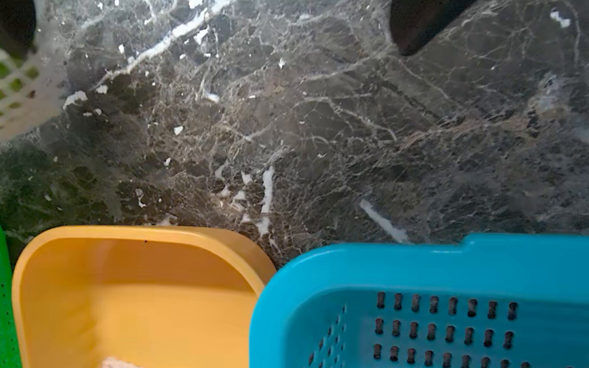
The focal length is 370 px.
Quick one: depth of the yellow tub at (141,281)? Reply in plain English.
The depth at the yellow tub at (141,281) is 23.7 centimetres.
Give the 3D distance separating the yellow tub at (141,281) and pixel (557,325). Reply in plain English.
A string stretched from the yellow tub at (141,281) to pixel (557,325) would measure 23.7 centimetres.
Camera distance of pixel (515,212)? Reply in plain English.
The range from the camera to pixel (515,212) is 20.9 centimetres.
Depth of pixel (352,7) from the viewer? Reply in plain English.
From the lens, pixel (352,7) is about 21.1 centimetres away.
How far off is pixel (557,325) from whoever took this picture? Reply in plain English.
From the viewpoint of this photo, pixel (557,325) is 20.7 centimetres away.
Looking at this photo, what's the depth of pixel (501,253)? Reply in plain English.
In this image, the depth of pixel (501,253) is roughly 11.1 centimetres.
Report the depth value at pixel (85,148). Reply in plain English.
As far as I can tell, pixel (85,148) is 23.8 centimetres from the camera.
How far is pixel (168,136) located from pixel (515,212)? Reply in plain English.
From pixel (168,136) to pixel (515,212) it is 19.2 centimetres.
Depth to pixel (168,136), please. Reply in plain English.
Pixel (168,136) sits 22.9 centimetres from the camera.
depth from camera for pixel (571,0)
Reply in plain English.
The camera is separated from pixel (571,0) by 20.0 centimetres.
